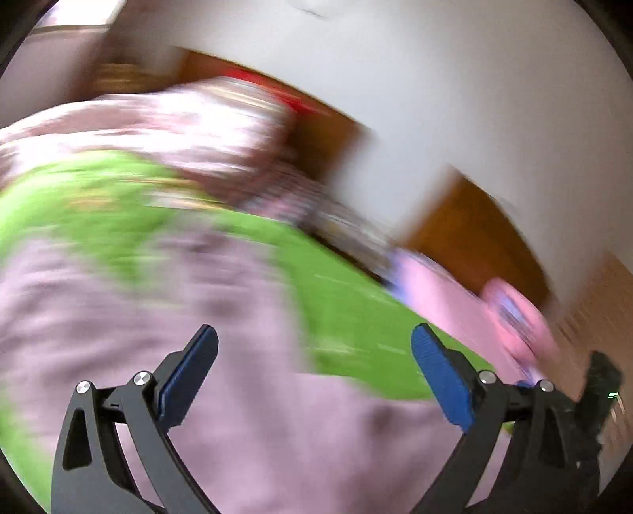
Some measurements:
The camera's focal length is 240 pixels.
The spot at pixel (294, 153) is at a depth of 55.7in.
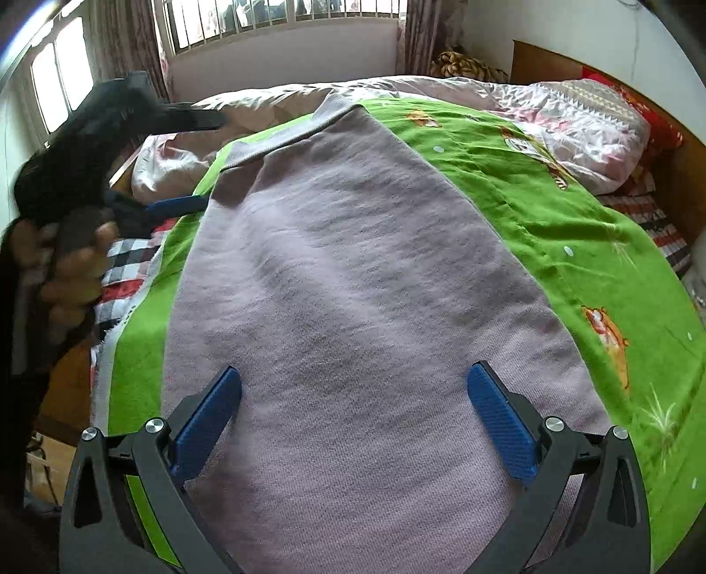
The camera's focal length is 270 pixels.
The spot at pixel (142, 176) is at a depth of 19.7in.
